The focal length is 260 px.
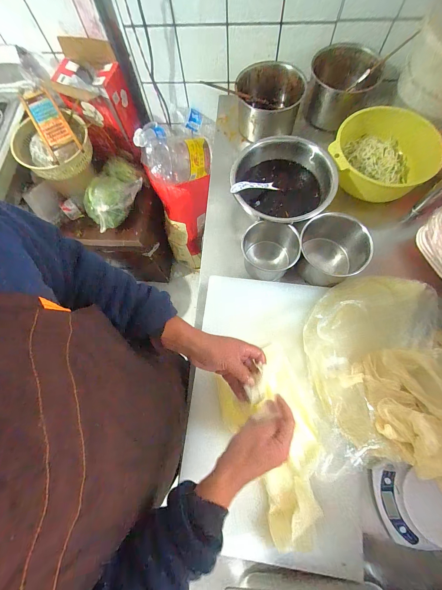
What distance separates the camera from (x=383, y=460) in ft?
1.655

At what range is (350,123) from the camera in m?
0.708

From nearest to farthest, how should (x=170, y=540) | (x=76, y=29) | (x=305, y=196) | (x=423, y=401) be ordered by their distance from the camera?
1. (x=170, y=540)
2. (x=423, y=401)
3. (x=305, y=196)
4. (x=76, y=29)

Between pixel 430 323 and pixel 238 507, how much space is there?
0.556 meters

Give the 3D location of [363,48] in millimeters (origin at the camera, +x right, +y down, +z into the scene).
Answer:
(414, -714, 741)

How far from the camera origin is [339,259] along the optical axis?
2.185ft

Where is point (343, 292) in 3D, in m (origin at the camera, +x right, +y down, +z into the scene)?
(0.290, -0.005, 0.607)

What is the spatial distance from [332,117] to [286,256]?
0.485m

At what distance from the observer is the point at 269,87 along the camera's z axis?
2.496ft

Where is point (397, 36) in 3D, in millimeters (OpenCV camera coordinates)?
(507, -742, 736)

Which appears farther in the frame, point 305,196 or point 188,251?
point 188,251

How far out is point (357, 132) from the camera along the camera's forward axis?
0.731 meters

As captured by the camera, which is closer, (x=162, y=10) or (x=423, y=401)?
(x=423, y=401)

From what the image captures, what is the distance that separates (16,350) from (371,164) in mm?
875

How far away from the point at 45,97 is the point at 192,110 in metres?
0.554

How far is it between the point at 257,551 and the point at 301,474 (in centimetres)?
16.1

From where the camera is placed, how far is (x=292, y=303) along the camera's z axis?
62.6cm

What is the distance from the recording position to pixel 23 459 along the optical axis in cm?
15.9

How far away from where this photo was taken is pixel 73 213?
109.4 cm

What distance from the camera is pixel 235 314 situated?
2.042 feet

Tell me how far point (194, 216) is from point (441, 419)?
1072 mm

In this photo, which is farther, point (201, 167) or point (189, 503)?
point (201, 167)

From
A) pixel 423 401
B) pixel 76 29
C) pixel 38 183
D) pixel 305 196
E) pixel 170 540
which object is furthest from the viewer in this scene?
pixel 38 183
